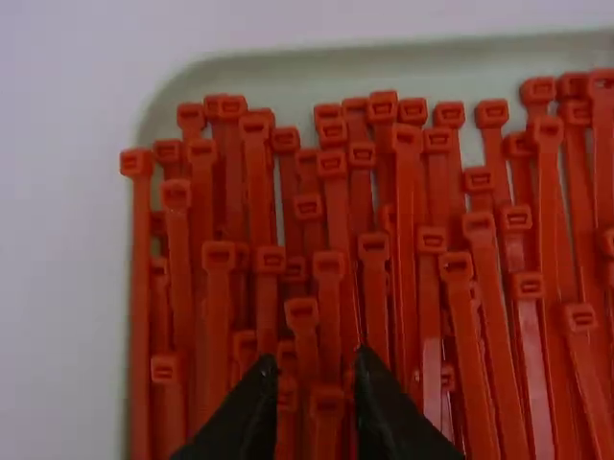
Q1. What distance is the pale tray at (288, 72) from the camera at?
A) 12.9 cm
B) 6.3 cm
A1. A)

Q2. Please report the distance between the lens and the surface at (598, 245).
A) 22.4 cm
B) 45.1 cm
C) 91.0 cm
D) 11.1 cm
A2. D)

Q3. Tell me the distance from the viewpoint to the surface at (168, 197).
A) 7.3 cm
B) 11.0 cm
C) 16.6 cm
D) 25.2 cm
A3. B)

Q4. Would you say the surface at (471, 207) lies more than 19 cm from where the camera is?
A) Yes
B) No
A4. B)

